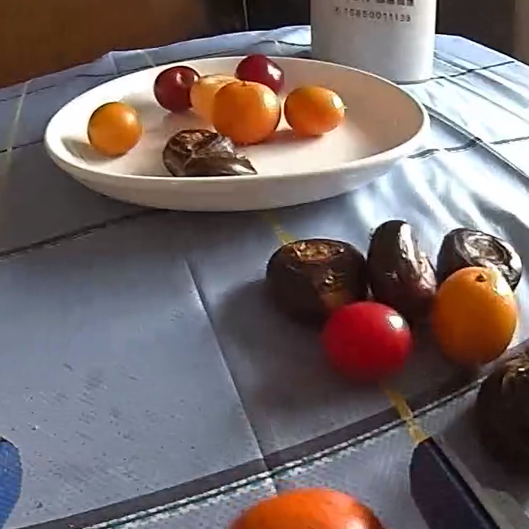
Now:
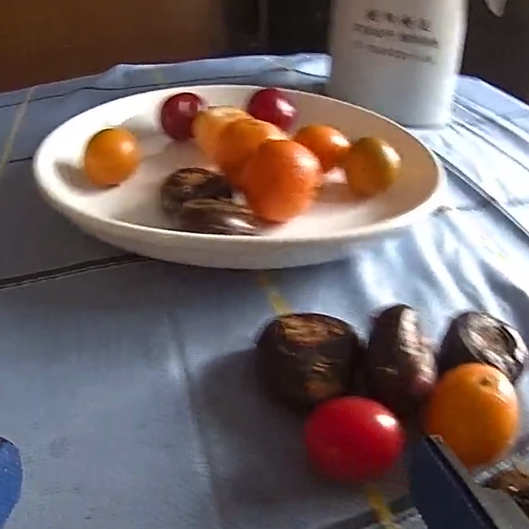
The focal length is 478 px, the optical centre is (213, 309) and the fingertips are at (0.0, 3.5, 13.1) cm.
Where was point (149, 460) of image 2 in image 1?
[178, 381]
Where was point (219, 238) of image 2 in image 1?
[225, 179]
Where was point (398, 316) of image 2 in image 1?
[396, 230]
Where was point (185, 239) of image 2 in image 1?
[194, 184]
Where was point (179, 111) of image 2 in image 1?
[174, 83]
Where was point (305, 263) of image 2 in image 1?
[305, 200]
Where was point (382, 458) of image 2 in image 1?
[395, 356]
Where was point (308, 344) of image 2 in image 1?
[315, 262]
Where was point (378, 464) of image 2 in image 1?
[393, 363]
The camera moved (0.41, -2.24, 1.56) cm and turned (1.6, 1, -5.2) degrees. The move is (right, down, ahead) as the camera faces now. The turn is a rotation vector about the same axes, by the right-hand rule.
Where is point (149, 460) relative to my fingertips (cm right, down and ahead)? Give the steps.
In image 1: (178, 381)
Lens distortion: too large to triangulate
Depth ~ 15.9 cm
Right of the camera ~ -2.2 cm
Down from the camera ~ 5.2 cm
From the fingertips = (right, down, depth) - fingertips = (-2.2, 5.2, 15.9) - (0.0, 3.5, 13.1) = (-2.2, 1.7, 2.8) cm
Between the fingers? no
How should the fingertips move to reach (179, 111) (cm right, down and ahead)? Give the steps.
In image 1: (174, 83)
Lens distortion: too large to triangulate
Depth ~ 32.2 cm
Right of the camera ~ -2.5 cm
Down from the camera ~ -14.2 cm
From the fingertips = (right, down, depth) - fingertips = (-2.5, -14.2, 32.2) - (0.0, 3.5, 13.1) = (-2.5, -17.7, 19.1) cm
Between the fingers? no
